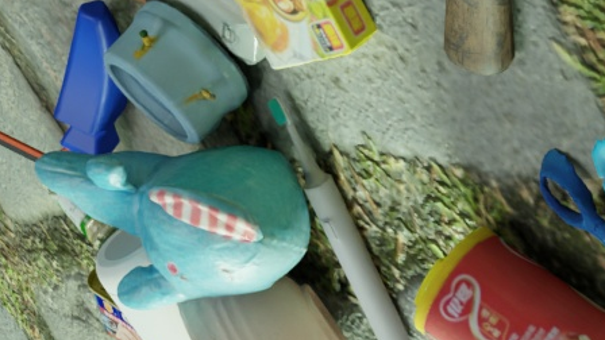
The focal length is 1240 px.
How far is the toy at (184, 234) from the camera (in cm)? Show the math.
Opposite edges: (41, 182), (295, 172)
Real size ≈ 16.0 cm
Size in the image = sqrt((295 - 41)^2 + (182 - 172)^2) = 254 px
Depth = focal length * real size / size in the image = 1240 * 16.0 / 254 = 78.1 cm
